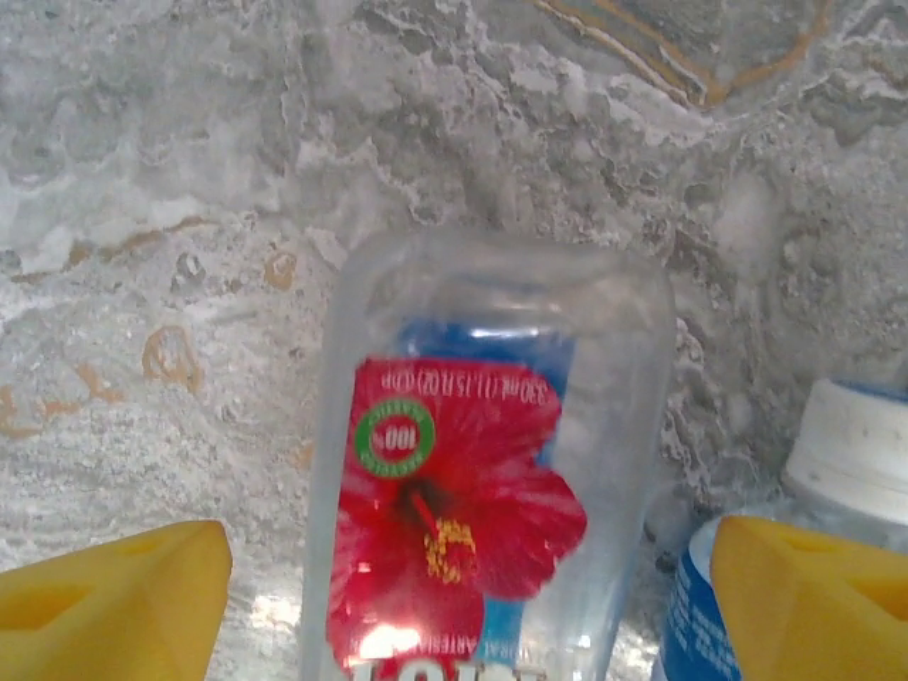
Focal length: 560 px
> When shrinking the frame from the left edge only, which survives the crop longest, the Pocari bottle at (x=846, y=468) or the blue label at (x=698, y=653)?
The Pocari bottle.
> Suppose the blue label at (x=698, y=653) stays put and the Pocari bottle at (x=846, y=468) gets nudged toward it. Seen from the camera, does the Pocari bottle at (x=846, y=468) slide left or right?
Left.
